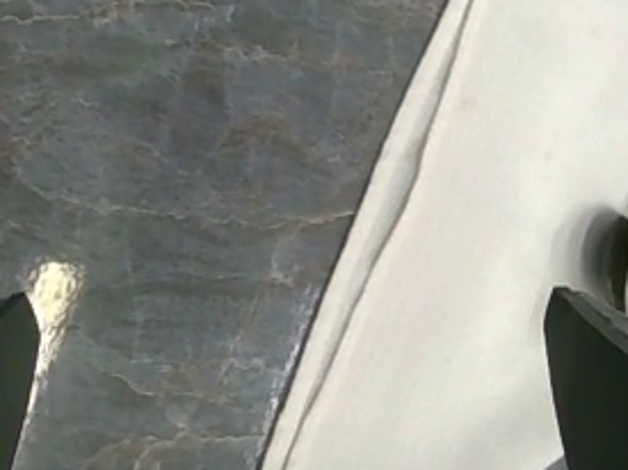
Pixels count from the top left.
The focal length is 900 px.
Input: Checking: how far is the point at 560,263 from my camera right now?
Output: 41.9 centimeters
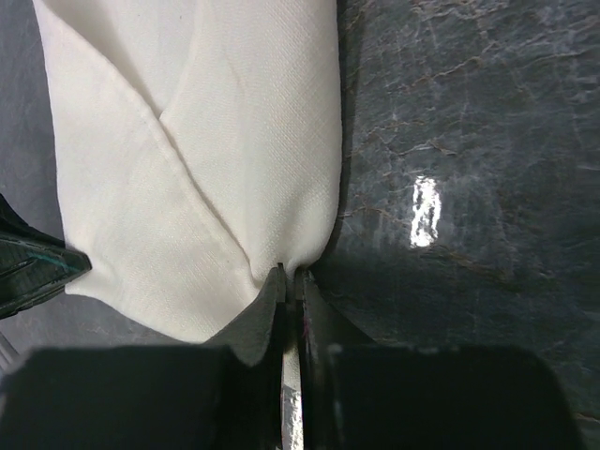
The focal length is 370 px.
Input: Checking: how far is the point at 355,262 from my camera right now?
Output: 13.7 centimeters
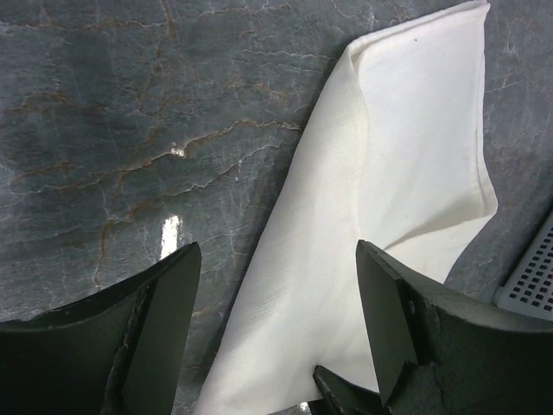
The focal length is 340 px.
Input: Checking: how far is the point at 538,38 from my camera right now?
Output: 33.5 centimeters
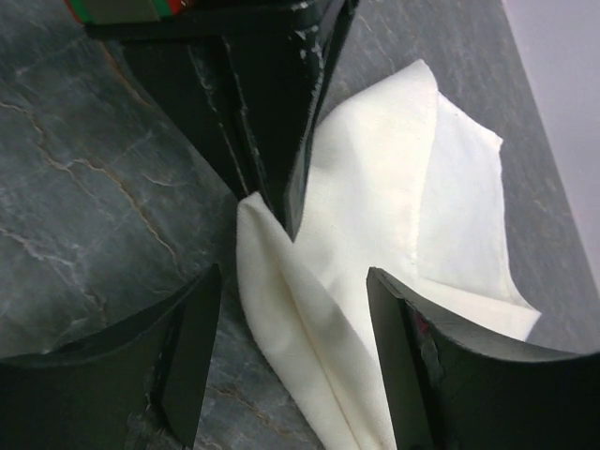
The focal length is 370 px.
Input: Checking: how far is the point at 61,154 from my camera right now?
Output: 12.6 centimeters
